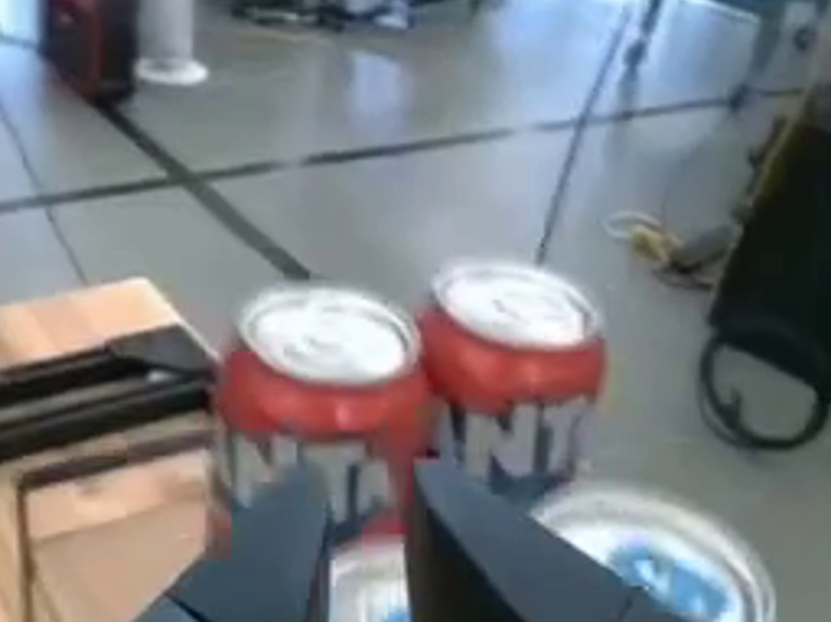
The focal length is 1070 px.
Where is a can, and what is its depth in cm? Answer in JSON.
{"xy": [324, 398], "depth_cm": 30.1}
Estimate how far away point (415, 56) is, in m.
4.388
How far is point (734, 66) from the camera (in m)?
4.251
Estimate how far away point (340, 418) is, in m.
0.301
